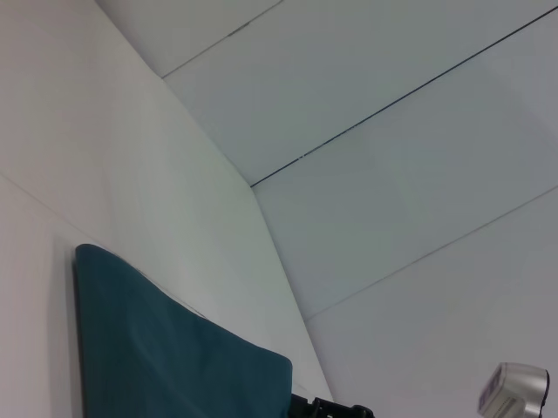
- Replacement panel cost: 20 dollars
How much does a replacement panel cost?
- A replacement panel costs 20 dollars.
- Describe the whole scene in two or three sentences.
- The view is tilted and mostly filled by pale, plain surfaces, some of them divided into panels by thin lines. A dark teal shape with a rounded corner rises from the bottom left, with something black beside it. A shiny grey object is partly in view near the bottom right corner.
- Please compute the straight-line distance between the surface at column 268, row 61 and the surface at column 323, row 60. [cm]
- 11.8 cm.
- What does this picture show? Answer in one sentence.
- It shows a tilted view of pale, plain surfaces with thin dark seams, with a dark teal object at the lower left and a shiny grey object at the lower right.
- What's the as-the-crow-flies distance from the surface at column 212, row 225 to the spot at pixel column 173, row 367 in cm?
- 37.7 cm.
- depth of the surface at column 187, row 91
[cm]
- 105.8 cm.
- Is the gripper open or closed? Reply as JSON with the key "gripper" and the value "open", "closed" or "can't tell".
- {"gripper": "can't tell"}
